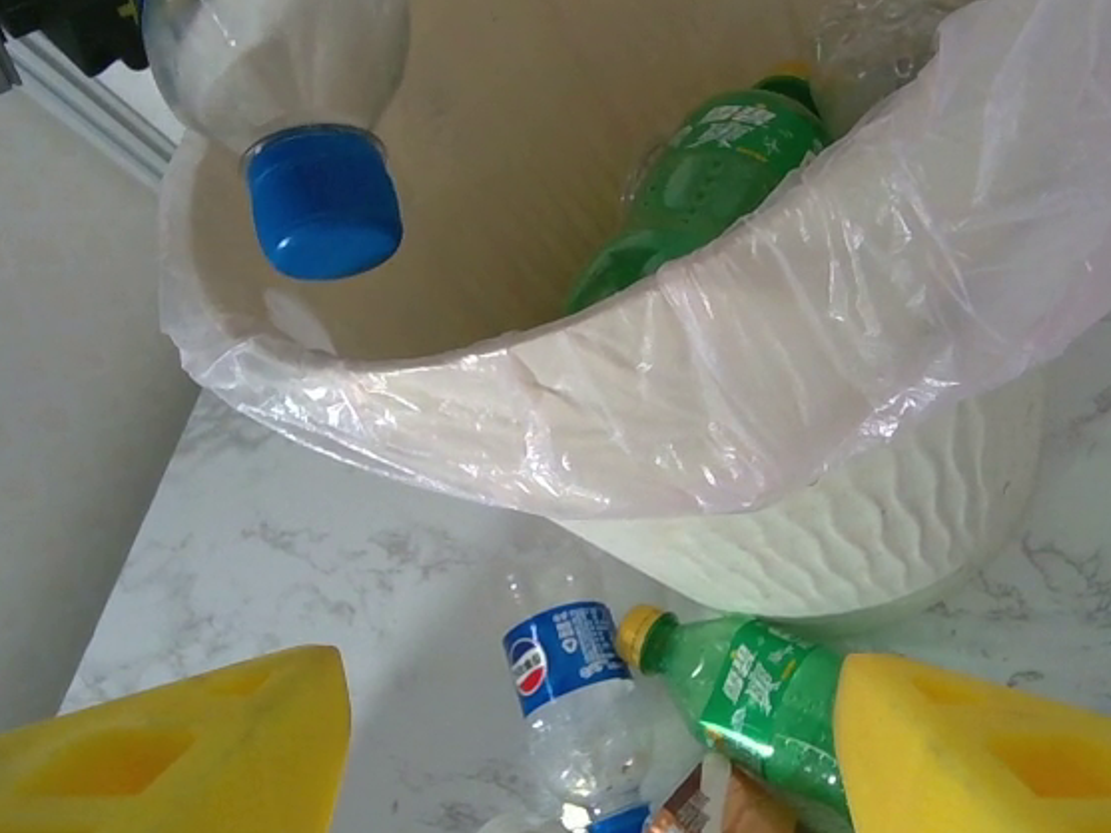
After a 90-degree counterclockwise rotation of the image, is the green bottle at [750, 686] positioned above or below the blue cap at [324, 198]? Above.
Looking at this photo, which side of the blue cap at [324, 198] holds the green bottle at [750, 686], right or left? Right.
